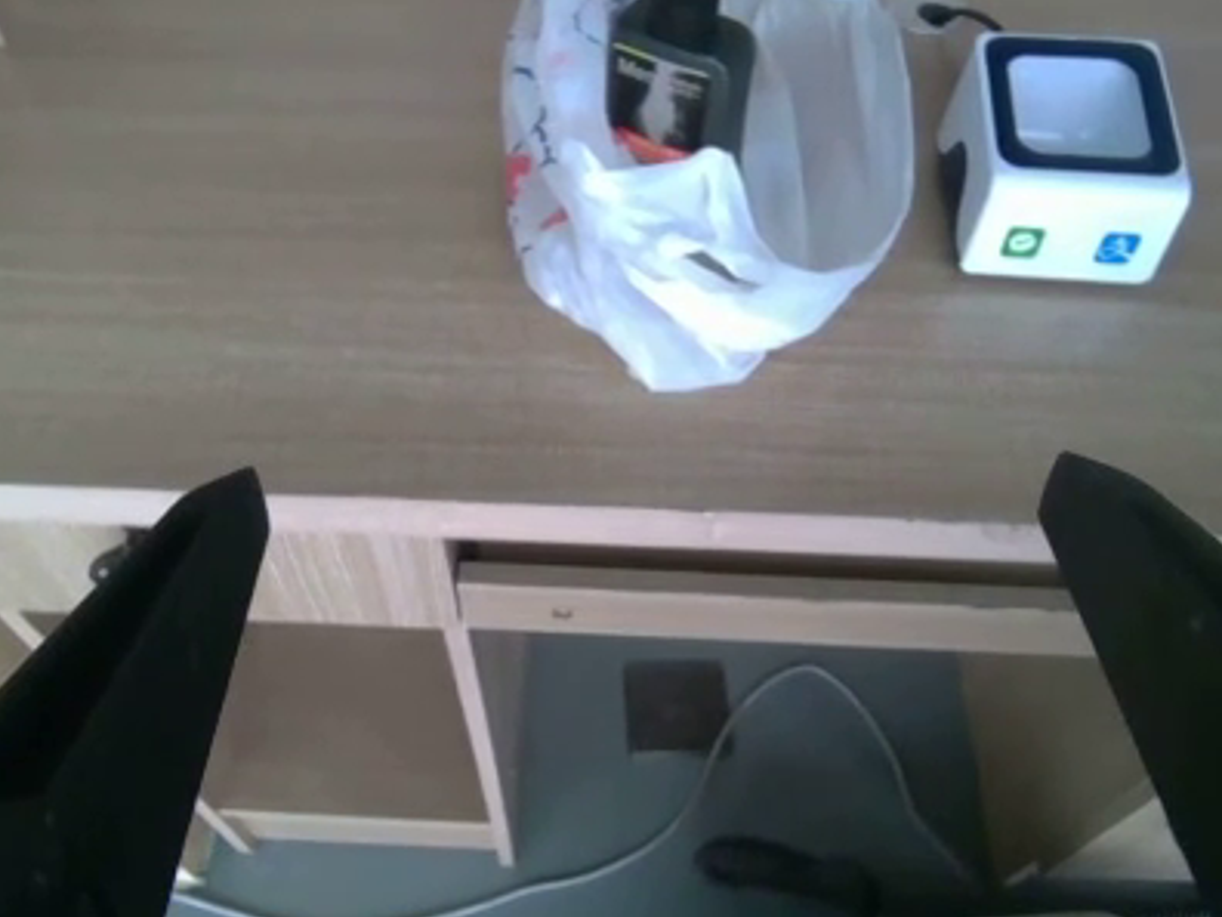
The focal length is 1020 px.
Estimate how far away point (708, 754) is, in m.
1.115
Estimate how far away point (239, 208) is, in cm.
53.8
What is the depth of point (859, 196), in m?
0.491
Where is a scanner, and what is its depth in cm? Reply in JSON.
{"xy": [1063, 155], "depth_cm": 47.7}
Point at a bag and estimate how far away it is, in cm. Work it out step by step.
Position in the image: (806, 217)
Endpoints: (507, 179), (911, 179)
Size in the image = 911 - 507 = 404 px
Real size ≈ 19.7 cm
Distance = focal length · real size / size in the image = 1020 · 19.7 / 404 = 49.7 cm
